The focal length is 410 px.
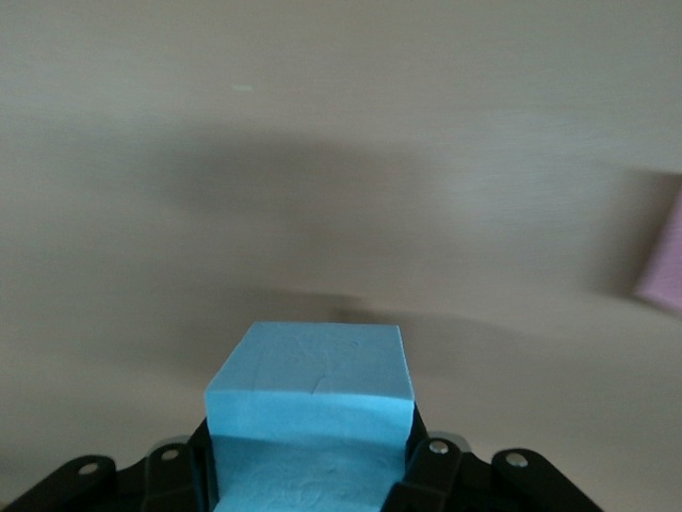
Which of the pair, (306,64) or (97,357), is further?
(97,357)

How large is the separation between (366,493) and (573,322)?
0.144 metres

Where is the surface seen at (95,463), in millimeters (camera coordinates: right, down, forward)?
(-64, 53, 106)

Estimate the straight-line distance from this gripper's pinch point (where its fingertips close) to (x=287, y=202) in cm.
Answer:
9.9

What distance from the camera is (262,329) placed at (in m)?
0.159

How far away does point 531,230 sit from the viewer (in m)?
0.199

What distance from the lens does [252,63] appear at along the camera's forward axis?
196mm

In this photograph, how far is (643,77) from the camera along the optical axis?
18.1cm

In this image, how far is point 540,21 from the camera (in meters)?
0.181

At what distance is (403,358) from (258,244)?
0.107 meters

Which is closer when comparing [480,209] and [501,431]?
[480,209]

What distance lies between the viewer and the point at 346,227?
20.7 centimetres

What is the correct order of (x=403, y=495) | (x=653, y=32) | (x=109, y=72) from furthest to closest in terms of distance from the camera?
(x=109, y=72), (x=653, y=32), (x=403, y=495)

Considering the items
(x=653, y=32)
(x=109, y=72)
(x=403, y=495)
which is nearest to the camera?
(x=403, y=495)

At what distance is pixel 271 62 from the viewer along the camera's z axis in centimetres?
19.5

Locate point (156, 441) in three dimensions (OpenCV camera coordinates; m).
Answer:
(-0.111, 0.109, 0.243)

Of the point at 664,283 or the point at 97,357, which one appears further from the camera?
the point at 97,357

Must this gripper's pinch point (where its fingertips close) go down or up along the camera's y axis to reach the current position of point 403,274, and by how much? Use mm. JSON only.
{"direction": "up", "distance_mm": 51}

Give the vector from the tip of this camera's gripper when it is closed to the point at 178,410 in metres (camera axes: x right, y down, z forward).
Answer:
(-0.085, 0.028, 0.073)

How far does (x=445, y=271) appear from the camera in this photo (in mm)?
207

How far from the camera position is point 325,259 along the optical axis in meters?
0.211

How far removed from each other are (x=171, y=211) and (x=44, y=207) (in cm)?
7.2

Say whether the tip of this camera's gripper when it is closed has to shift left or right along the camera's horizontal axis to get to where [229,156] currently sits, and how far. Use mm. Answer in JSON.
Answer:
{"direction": "left", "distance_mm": 46}

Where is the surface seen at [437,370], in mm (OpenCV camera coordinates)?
(50, 60, 217)

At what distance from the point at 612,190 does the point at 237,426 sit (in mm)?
190

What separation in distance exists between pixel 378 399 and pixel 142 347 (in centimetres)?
17.1

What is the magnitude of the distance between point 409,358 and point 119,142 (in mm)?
187
